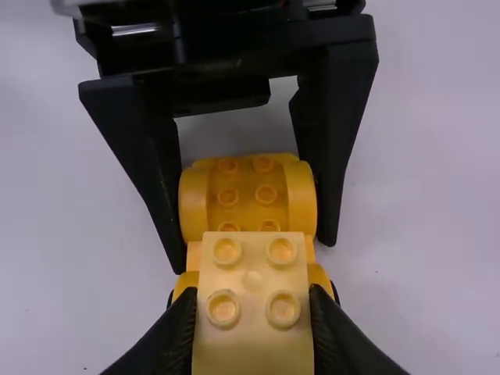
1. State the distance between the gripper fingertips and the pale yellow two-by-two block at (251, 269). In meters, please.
0.012
